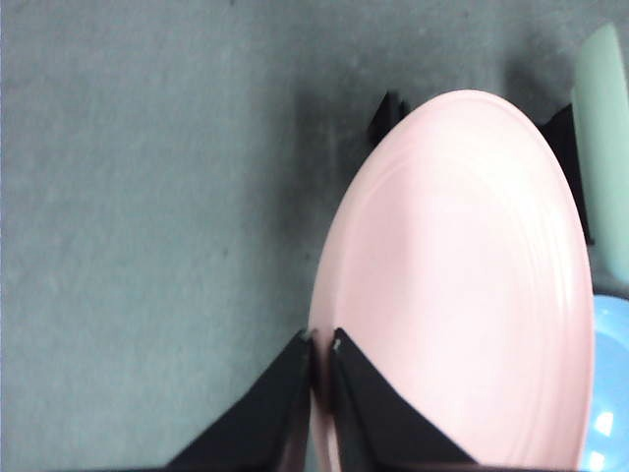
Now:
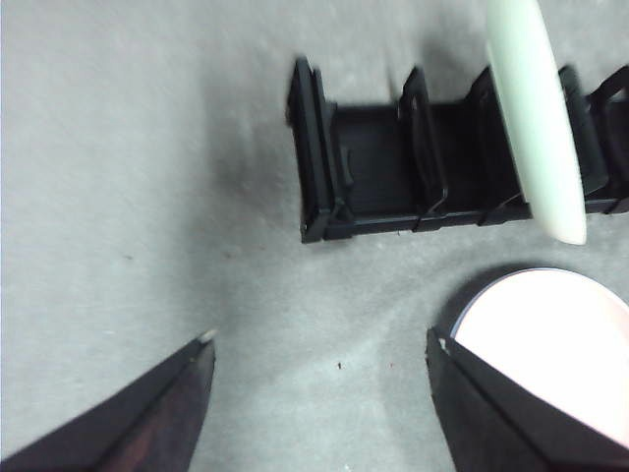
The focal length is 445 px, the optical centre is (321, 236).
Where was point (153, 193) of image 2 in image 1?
[248, 197]
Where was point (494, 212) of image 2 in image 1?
hidden
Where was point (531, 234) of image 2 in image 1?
[593, 262]
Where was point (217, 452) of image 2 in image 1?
hidden
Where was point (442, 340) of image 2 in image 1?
on the gripper
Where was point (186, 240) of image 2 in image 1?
[272, 241]
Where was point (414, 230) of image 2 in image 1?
hidden
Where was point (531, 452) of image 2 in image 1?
on the gripper
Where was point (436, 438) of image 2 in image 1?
hidden
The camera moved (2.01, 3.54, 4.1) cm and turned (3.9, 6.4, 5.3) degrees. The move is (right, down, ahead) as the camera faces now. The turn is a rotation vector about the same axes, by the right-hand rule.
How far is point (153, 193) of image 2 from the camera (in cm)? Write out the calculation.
Same point in image 1: (248, 197)
Lens distortion: small
Corrected for the turn = (248, 197) rotated by (-3.9, -6.4, -5.3) degrees = (194, 236)
Parallax in y = 236 - 193 = 43 px
Pixels from centre = 236 - 236 = 0 px
Depth = (focal length · move down - pixels from centre · move ahead) / parallax = (445 · 3.54 - 0 · 4.1) / 43 = (1575.3 - 0) / 43 = 1575.3 / 43 = 36.6 cm
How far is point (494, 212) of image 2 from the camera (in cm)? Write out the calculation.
Same point in image 1: hidden, so can't triangulate
Estimated depth ≈ 38.6 cm
